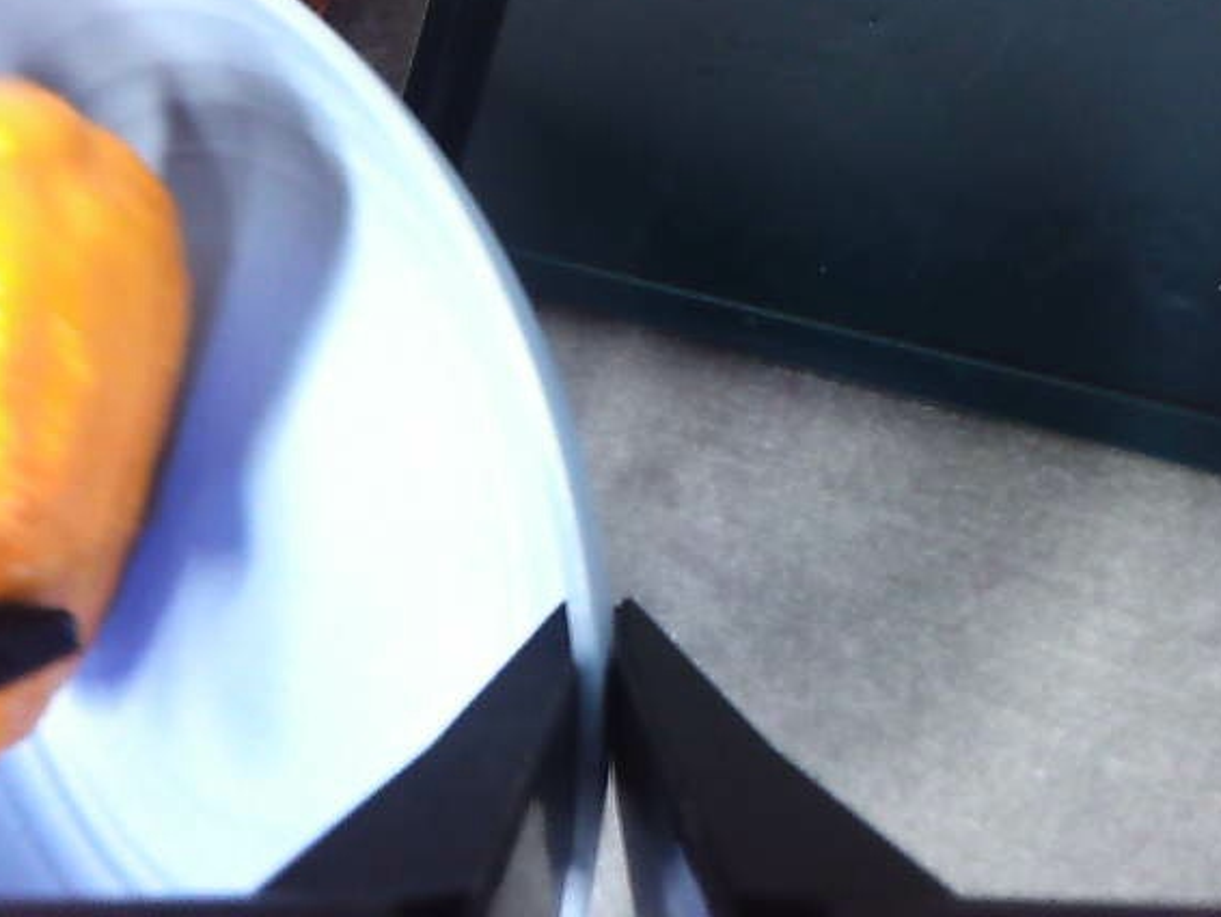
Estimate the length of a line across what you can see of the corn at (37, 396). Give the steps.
Physical span ≈ 7.7 cm
Opposite edges: (37, 89), (37, 600)
Apparent span = 600 - 89 = 511 px
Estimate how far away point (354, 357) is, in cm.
14.6
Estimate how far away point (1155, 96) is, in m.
0.20
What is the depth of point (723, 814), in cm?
7.4
